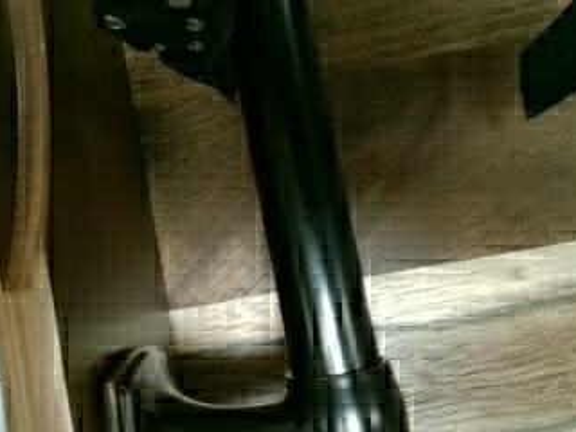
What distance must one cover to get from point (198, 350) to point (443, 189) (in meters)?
0.10

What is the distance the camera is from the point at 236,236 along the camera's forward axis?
0.638ft

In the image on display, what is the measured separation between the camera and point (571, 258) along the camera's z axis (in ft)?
0.64

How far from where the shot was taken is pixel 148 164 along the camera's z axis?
0.20 m

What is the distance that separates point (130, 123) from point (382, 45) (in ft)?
0.30

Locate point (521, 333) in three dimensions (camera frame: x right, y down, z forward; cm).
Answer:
(7.9, 4.0, 19.3)

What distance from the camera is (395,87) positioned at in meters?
0.20

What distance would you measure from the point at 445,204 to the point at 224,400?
10.2cm

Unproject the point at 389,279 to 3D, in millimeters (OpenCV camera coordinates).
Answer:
(35, 22, 194)

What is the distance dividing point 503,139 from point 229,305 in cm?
11.2

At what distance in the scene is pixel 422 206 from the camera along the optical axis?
0.20 meters

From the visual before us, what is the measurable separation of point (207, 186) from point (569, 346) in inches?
5.34

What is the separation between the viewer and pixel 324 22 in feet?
0.66

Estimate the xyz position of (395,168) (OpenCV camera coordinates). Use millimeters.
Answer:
(38, -17, 196)

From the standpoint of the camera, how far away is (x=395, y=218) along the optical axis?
195 millimetres

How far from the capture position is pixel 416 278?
0.636ft

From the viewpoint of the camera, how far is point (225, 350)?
0.19 m
